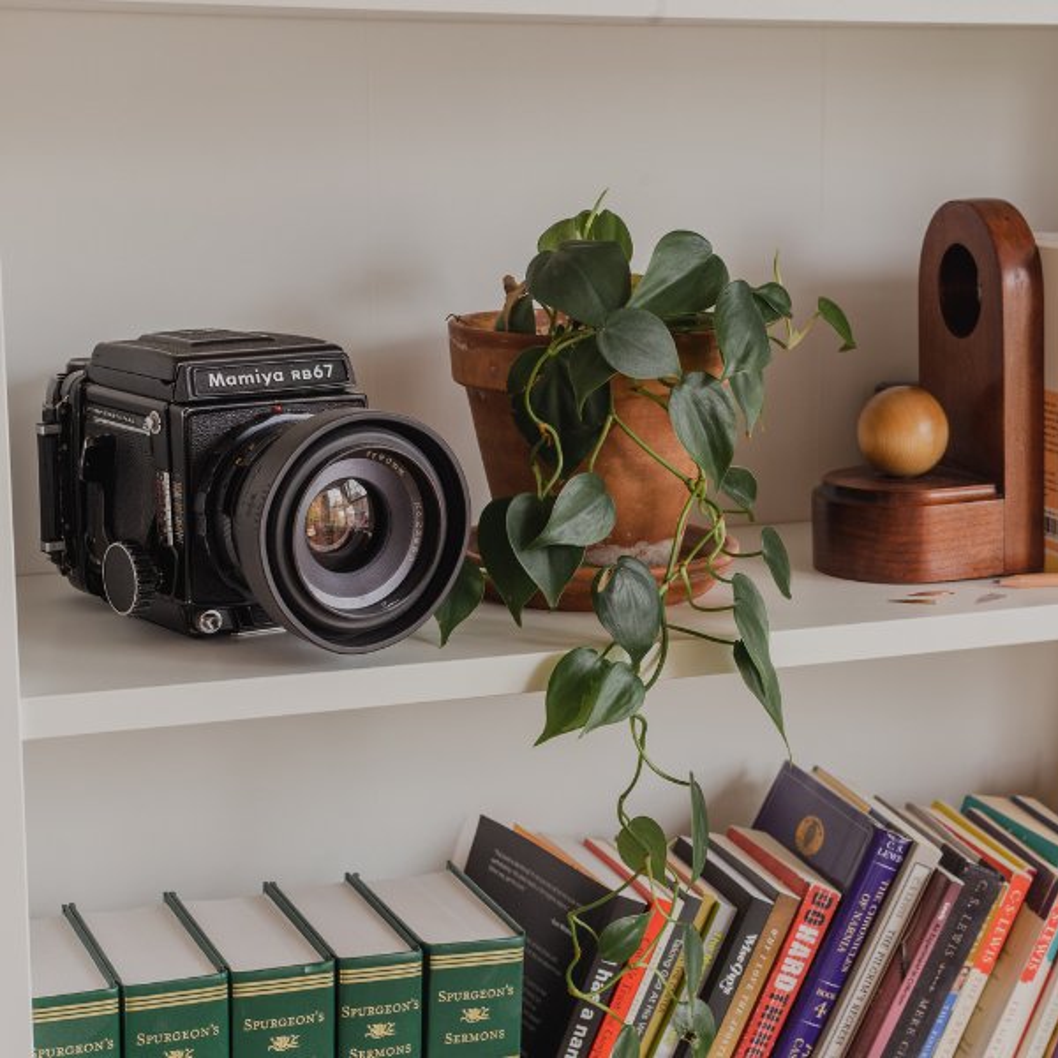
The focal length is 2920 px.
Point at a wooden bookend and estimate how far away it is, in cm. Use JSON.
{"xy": [977, 411], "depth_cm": 165.7}
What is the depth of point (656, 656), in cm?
148.8
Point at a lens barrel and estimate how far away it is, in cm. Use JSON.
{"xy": [385, 526], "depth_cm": 142.7}
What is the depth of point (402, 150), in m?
1.650
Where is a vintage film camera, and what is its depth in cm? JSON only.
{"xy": [247, 492], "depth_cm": 139.0}
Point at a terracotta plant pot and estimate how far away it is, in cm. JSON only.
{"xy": [616, 457], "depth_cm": 151.7}
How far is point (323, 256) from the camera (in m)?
1.642
